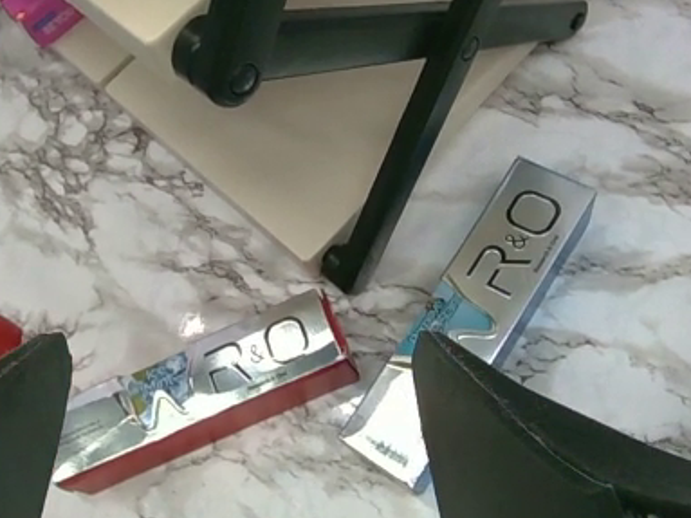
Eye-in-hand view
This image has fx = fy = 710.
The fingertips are 27.3 cm off the table.
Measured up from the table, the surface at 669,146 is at 0.0 cm.
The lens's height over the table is 40.8 cm.
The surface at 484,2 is 13.5 cm above the table.
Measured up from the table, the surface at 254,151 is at 2.8 cm.
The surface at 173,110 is 2.7 cm above the table.
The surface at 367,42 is 16.3 cm above the table.
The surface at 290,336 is 4.3 cm above the table.
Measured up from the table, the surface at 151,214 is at 0.0 cm.
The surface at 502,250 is 4.0 cm above the table.
